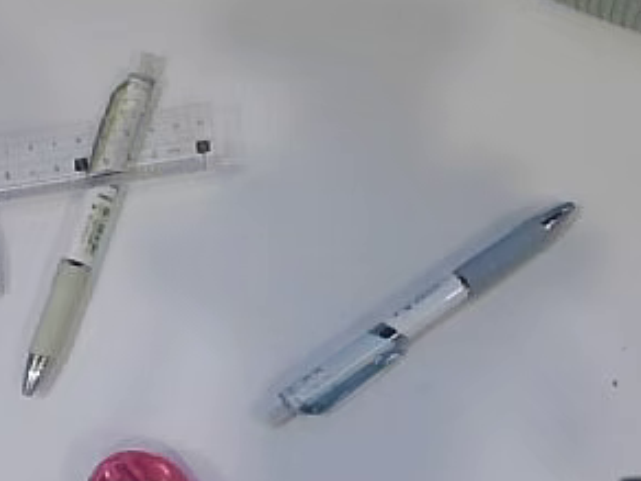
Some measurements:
How far back from the lens is the surface at (538, 5)? A rough figure will do. Use a full sentence.
Answer:
The photo places the surface at (538, 5) at a depth of 456 mm.
How far back from the lens is the surface at (176, 170)? A rough figure will do. Use a full sentence.
Answer:
The photo places the surface at (176, 170) at a depth of 449 mm.
How far back from the lens is the surface at (113, 231)? A rough figure will do. Use a full sentence.
Answer:
The photo places the surface at (113, 231) at a depth of 447 mm.
How far back from the lens is the surface at (187, 220)? A rough figure will do. Use a full sentence.
Answer:
The photo places the surface at (187, 220) at a depth of 446 mm.
How far back from the lens is the surface at (475, 277)? A rough figure will do. Use a full sentence.
Answer:
The photo places the surface at (475, 277) at a depth of 417 mm.
How far back from the lens is the surface at (264, 200)? A rough figure will do. Use a full sentence.
Answer:
The photo places the surface at (264, 200) at a depth of 445 mm.
Depth reading at the surface at (143, 187)? A rough figure will do. Use a full sentence.
Answer:
The distance from the camera to the surface at (143, 187) comes out to 452 mm.
what is distance between the surface at (176, 170) and the surface at (143, 187)
A rough figure will do. Use a full sentence.
Answer:
Between the surface at (176, 170) and the surface at (143, 187), the distance is 16 mm.
